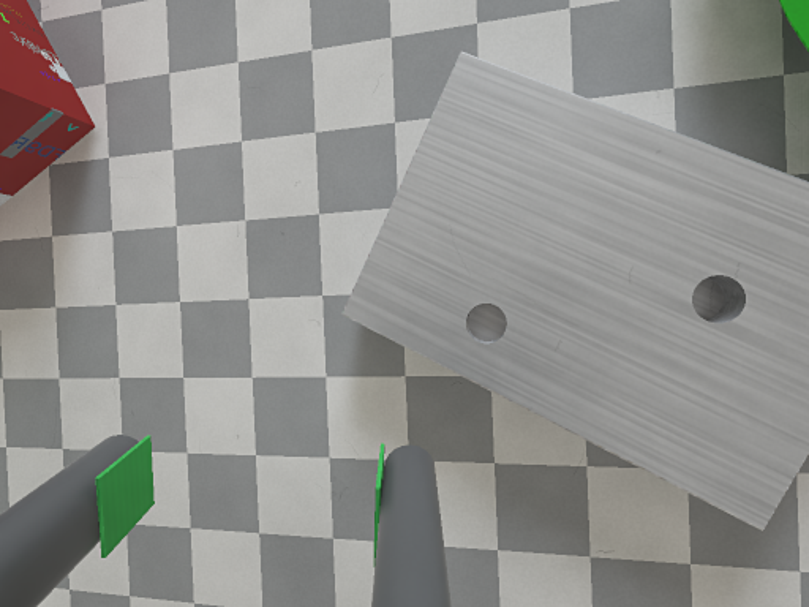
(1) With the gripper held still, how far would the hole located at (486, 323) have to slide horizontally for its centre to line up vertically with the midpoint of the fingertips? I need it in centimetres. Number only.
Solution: 5.6
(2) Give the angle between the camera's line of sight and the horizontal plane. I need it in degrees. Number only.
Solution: 78
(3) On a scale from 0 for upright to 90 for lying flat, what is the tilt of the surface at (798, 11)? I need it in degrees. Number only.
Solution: 89
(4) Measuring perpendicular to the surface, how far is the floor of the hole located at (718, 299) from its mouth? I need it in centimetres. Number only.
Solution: 1.1
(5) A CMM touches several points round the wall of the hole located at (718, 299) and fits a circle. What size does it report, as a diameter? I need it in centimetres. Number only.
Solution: 1.1
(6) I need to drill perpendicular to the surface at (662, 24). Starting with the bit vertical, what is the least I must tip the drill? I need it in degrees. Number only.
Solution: 0
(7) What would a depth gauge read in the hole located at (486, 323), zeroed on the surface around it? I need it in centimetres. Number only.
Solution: 0.6
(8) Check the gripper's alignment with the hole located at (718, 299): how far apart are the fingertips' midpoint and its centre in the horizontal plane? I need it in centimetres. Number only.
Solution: 10.3
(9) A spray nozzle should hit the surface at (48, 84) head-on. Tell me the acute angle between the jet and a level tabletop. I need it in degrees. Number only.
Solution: 0
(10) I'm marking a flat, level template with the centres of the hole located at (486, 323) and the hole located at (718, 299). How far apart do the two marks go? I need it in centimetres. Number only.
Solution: 5.0
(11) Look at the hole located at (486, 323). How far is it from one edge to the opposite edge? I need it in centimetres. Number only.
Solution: 1.0
